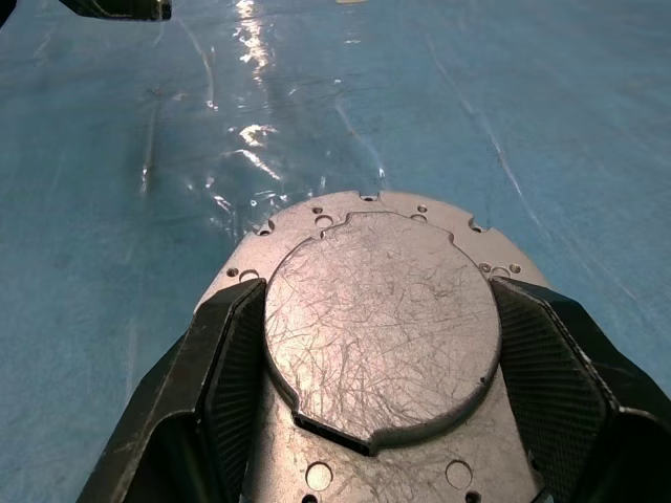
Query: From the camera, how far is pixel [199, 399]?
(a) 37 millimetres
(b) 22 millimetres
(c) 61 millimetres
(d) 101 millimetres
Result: c
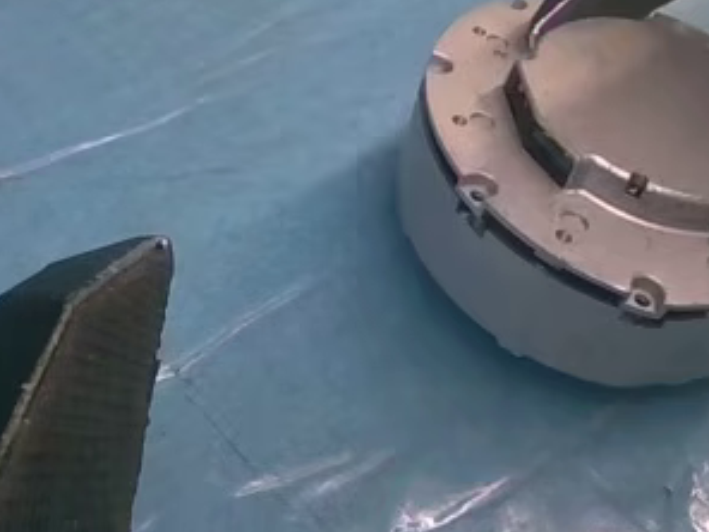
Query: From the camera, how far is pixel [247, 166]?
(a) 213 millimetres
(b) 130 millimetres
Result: a
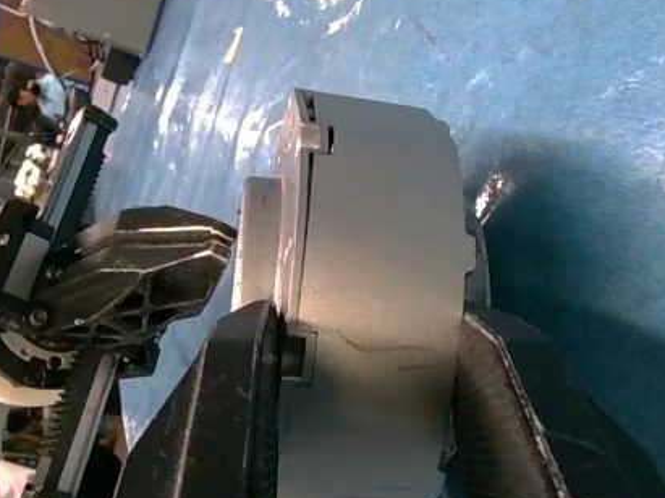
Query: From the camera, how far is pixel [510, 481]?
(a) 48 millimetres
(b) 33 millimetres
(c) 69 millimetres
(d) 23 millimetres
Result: c
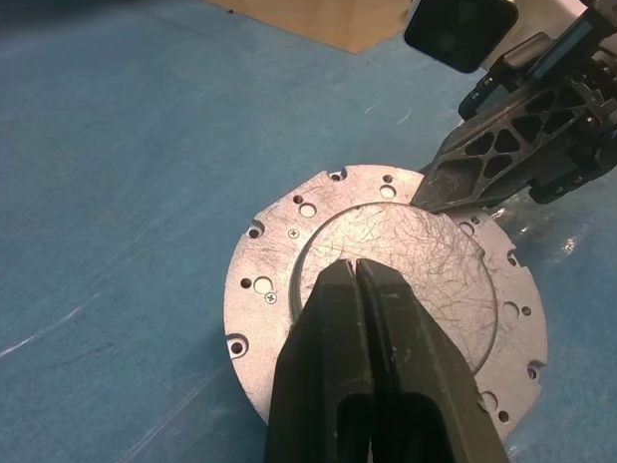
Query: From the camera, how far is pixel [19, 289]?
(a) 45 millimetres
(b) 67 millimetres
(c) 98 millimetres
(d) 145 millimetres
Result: d
